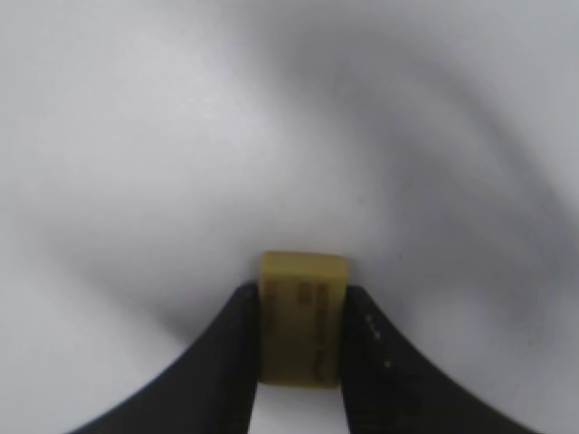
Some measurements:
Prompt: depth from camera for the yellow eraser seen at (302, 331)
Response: 4.4 in

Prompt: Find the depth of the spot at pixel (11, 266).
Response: 4.8 in

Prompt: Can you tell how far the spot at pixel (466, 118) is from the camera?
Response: 4.2 in

